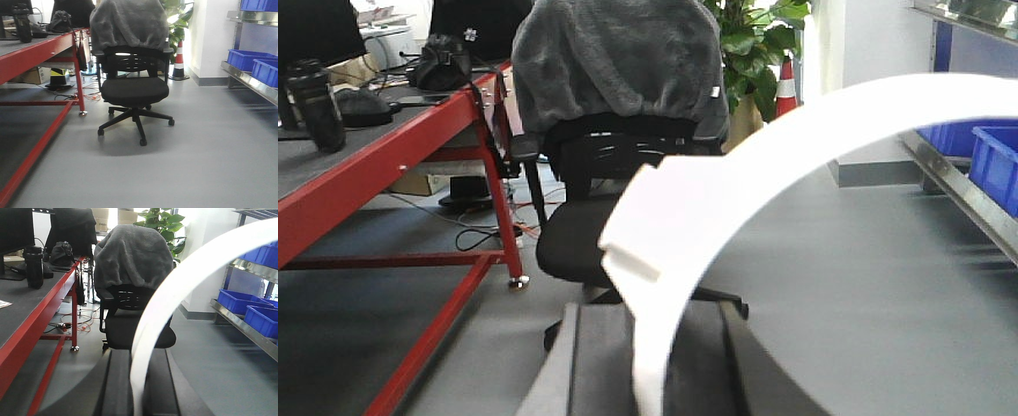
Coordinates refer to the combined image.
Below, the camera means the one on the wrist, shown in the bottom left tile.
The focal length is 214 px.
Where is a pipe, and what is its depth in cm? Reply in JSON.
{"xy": [150, 325], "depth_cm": 8.5}
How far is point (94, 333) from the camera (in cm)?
220.5
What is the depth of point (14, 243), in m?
1.205
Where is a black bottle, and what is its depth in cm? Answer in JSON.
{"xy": [34, 266], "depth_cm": 106.2}
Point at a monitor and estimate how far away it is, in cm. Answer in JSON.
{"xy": [15, 230], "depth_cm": 120.6}
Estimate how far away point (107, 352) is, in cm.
9.7
